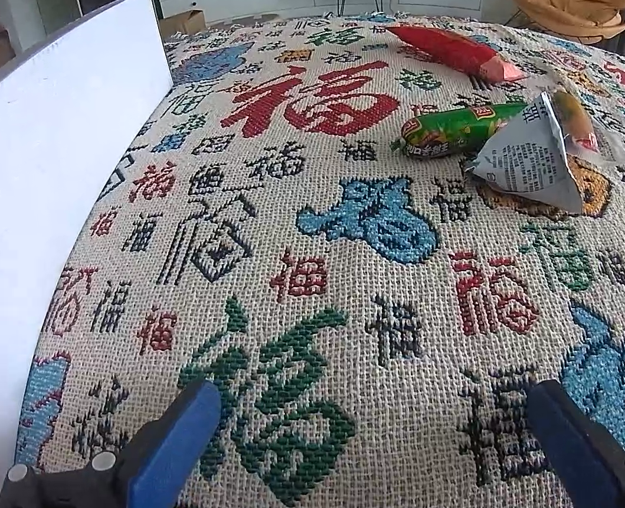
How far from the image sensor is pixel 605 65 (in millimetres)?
296

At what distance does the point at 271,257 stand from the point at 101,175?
0.145 meters

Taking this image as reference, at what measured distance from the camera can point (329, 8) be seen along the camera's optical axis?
2.143m

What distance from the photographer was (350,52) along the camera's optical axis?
0.298 metres

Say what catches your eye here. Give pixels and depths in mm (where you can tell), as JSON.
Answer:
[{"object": "patterned tablecloth", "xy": [367, 286], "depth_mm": 133}, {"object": "white box wall", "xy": [13, 203]}, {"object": "silver triangular pouch", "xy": [536, 162], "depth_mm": 139}, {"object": "orange chair", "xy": [574, 2], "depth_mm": 1276}, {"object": "red packet", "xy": [456, 49], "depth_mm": 246}, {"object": "green sausage pack", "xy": [456, 129], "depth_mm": 166}]

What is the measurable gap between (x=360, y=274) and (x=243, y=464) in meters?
0.080

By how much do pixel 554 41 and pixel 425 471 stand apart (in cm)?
50.7

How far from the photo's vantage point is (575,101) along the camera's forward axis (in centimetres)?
18.2

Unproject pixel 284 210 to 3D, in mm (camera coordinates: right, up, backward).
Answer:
(-13, 20, -167)

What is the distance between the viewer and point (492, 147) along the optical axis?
152 millimetres

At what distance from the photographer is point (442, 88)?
0.769 ft

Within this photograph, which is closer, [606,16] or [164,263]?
[164,263]

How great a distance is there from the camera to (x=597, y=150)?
0.580 feet

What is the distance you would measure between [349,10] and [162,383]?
266.5 cm

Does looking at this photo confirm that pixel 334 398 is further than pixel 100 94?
No

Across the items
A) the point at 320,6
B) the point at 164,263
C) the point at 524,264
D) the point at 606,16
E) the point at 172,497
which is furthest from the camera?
the point at 320,6

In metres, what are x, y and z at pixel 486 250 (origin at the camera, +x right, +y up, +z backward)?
(0.071, 0.002, -0.138)

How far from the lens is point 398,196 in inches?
6.47
